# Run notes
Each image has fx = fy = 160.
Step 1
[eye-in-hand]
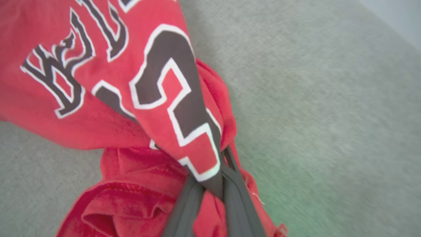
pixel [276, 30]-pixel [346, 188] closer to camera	pixel [346, 188]
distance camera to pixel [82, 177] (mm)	123
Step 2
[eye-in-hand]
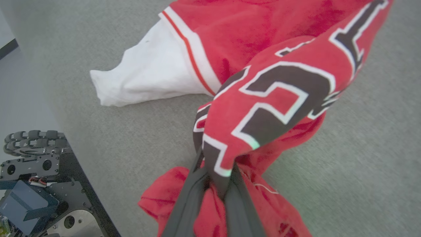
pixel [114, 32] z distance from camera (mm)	190
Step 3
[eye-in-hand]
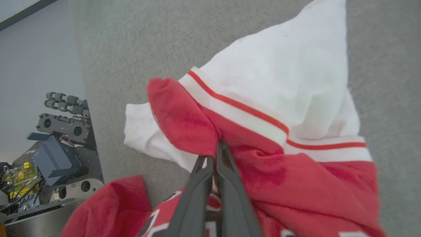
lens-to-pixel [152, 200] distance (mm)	157
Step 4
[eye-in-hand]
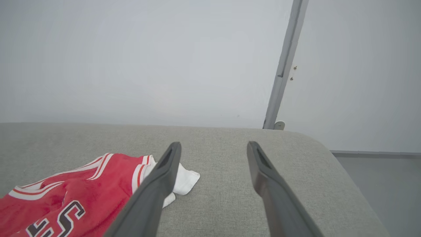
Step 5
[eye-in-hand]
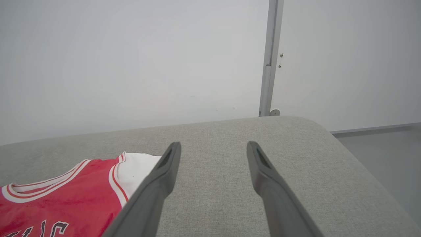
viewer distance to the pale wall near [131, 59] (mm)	504
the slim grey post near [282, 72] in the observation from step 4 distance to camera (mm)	586
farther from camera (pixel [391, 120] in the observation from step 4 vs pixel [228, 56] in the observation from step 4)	pixel [391, 120] in the observation from step 4
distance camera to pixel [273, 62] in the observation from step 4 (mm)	500
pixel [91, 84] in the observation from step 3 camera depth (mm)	204
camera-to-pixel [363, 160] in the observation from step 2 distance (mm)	132
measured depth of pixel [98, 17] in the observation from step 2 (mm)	200
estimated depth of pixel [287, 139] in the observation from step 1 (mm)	133
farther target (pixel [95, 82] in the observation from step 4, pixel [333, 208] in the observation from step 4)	pixel [95, 82] in the observation from step 4
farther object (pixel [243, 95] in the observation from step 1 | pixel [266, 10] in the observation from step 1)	pixel [266, 10] in the observation from step 1
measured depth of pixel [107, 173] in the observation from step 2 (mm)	164
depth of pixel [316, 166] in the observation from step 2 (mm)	134
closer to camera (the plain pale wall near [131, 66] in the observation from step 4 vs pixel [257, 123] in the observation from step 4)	plain pale wall near [131, 66] in the observation from step 4
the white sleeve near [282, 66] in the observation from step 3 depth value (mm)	99
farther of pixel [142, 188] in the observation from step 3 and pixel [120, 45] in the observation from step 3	pixel [120, 45] in the observation from step 3
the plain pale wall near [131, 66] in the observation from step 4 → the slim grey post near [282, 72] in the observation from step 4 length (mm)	510
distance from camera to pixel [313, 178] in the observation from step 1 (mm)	127
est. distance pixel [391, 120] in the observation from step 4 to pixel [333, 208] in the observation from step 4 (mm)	710
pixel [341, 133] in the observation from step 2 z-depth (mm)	138
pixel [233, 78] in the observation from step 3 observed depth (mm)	104
